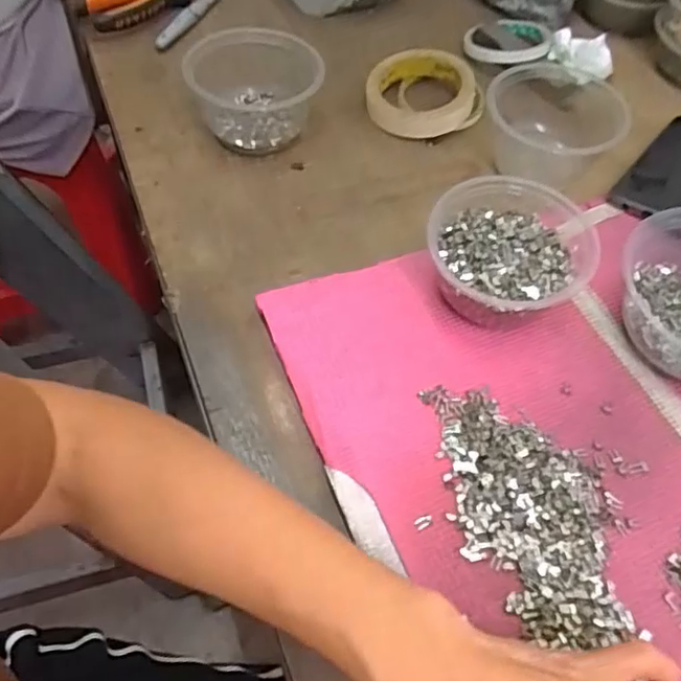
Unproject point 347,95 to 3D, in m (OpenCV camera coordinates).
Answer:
(0.007, -0.233, 0.611)

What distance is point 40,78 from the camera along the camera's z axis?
0.85 m

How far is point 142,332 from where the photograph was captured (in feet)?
3.39

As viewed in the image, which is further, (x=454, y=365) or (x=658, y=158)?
(x=658, y=158)

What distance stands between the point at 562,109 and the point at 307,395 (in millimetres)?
396

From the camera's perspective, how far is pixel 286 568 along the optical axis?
0.926ft

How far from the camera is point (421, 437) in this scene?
40.8cm

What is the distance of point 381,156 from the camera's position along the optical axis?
569 mm

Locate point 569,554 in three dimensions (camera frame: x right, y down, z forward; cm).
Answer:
(13.1, 12.2, 36.6)

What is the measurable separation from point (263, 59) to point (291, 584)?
45.2cm

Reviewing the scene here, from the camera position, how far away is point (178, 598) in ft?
3.26

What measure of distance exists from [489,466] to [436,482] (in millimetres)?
33

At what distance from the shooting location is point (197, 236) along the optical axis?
19.91 inches

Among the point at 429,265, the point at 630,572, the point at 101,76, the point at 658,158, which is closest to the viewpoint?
the point at 630,572

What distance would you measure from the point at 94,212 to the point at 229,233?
2.791ft

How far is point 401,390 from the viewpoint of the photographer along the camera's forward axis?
1.400 ft

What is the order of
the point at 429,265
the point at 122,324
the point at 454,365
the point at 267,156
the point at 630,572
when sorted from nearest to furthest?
the point at 630,572, the point at 454,365, the point at 429,265, the point at 267,156, the point at 122,324

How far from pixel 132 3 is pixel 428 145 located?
331 mm

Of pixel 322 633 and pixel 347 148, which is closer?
pixel 322 633

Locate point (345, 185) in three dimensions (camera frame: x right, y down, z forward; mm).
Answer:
(4, -130, 537)

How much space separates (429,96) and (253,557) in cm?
48.2

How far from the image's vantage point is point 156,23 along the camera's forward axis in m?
0.65

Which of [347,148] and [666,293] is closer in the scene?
[666,293]
